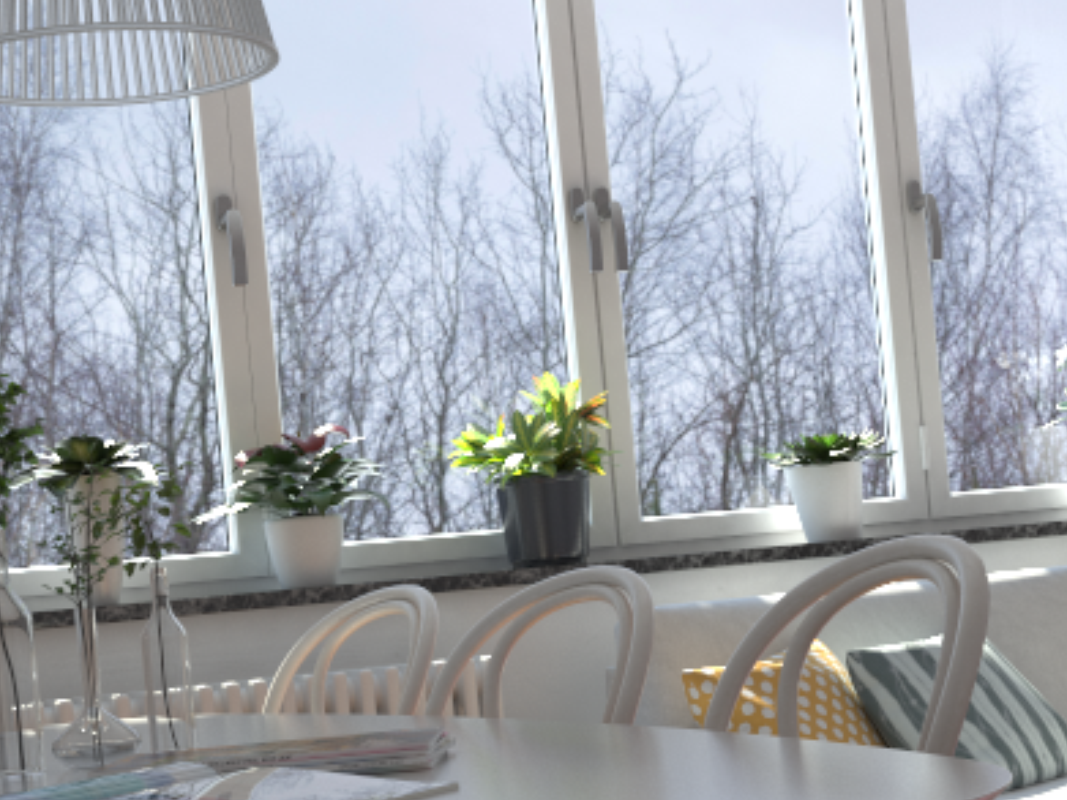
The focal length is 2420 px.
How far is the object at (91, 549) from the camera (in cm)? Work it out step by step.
Opposite edges: (87, 435), (72, 759)
Physical span ≈ 30.5 cm
Apparent span = sqrt((87 - 72)^2 + (759 - 435)^2) = 324 px
Distance from the camera = focal length * physical span / apparent span = 2420 * 30.5 / 324 = 227.8 cm
